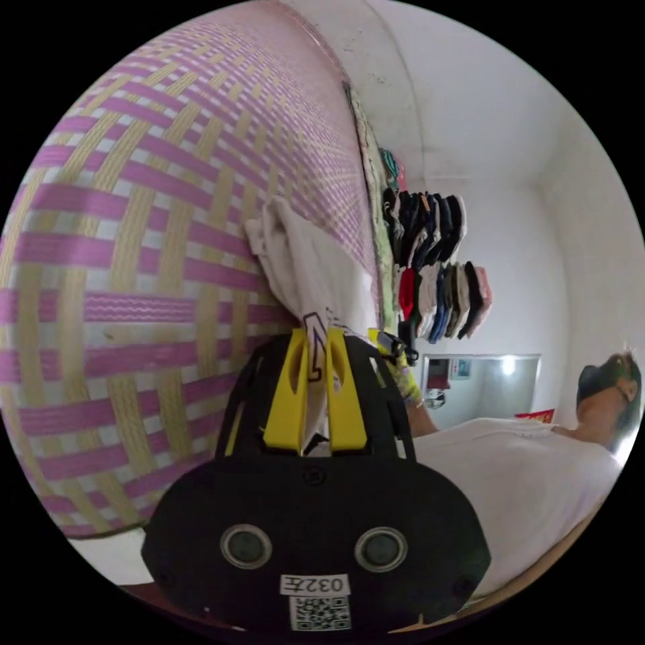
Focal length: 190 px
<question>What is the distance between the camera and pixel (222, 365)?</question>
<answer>11.2 centimeters.</answer>
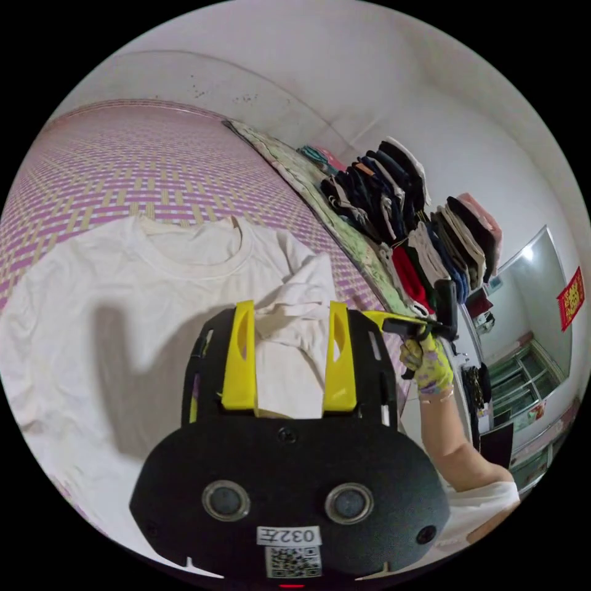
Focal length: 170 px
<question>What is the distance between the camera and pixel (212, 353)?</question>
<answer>7.9 centimeters.</answer>
